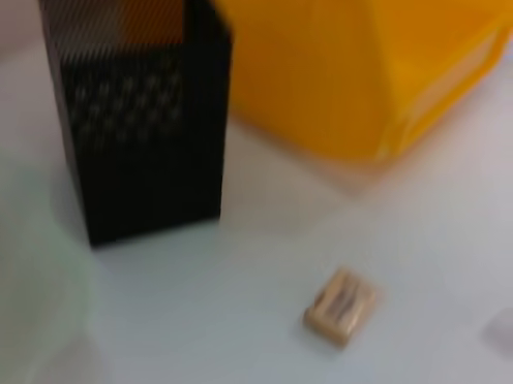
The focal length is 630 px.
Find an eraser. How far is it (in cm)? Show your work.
Position in the image: (339, 306)
Endpoints: (320, 334), (364, 278)
Size in the image = √((364 - 320)² + (334 - 278)²) = 71 px
Actual size ≈ 3.4 cm
Depth = focal length · actual size / size in the image = 630 · 3.4 / 71 = 30.2 cm
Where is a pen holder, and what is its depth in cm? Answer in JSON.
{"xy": [142, 122], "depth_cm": 27.0}
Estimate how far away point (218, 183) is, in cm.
31.2
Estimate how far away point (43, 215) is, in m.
0.266
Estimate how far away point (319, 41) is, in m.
0.306
